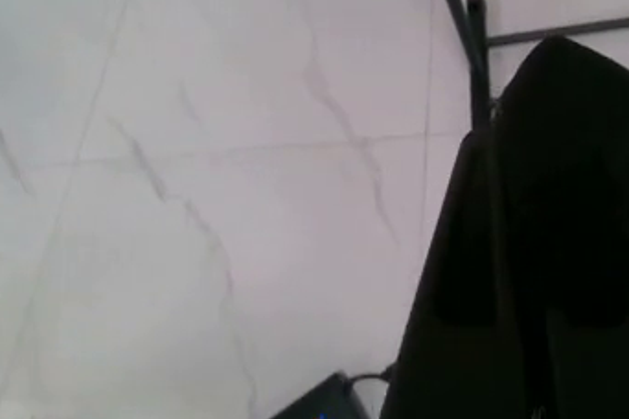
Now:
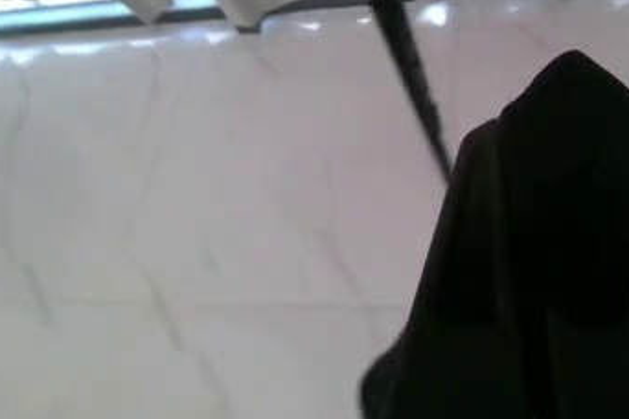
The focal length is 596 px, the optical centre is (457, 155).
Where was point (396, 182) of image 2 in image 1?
[383, 14]
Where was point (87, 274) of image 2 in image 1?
[59, 135]
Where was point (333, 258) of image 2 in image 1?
[321, 94]
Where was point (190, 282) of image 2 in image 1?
[169, 132]
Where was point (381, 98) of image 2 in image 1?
out of view
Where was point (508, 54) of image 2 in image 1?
out of view
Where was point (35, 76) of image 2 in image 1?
out of view
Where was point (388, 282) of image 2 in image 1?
[382, 112]
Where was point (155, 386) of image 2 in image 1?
[141, 236]
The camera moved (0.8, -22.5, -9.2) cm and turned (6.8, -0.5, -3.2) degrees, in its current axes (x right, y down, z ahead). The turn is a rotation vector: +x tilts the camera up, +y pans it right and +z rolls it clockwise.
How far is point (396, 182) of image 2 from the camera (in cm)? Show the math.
Same point in image 1: (383, 14)
Lens distortion: small
Corrected for the turn = (383, 14) rotated by (-6.8, 0.5, 3.2) degrees = (396, 83)
Parallax in y = 83 - 182 = -99 px
Pixels from centre = 83 - 155 = -72 px
Depth = (focal length * move down - pixels from centre * move ahead) / parallax = (596 * (-22.5) - (-72) * (-9.2)) / (-99) = (-13410 - 662.4) / (-99) = -14072.4 / (-99) = 142.1 cm
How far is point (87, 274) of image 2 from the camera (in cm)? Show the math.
Same point in image 1: (59, 135)
Lens distortion: too large to triangulate
Depth ~ 142.0 cm
